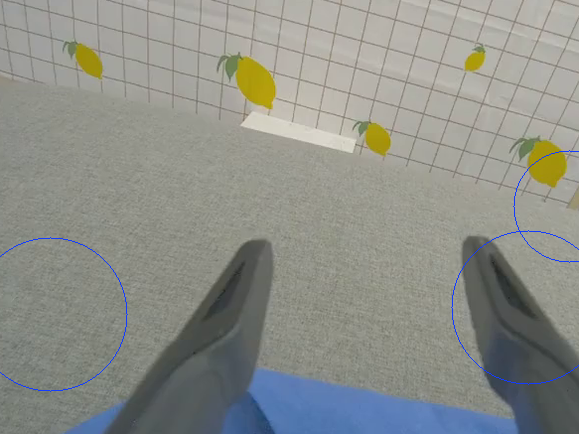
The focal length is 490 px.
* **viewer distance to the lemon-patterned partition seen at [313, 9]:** 867 millimeters
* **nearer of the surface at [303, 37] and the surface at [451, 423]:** The surface at [451, 423]
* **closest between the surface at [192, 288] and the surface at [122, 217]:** The surface at [192, 288]
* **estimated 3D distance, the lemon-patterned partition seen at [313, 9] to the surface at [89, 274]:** 721 millimeters
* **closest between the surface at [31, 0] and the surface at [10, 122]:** The surface at [10, 122]
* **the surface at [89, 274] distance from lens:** 287 millimeters
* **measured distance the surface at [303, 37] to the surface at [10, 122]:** 597 millimeters
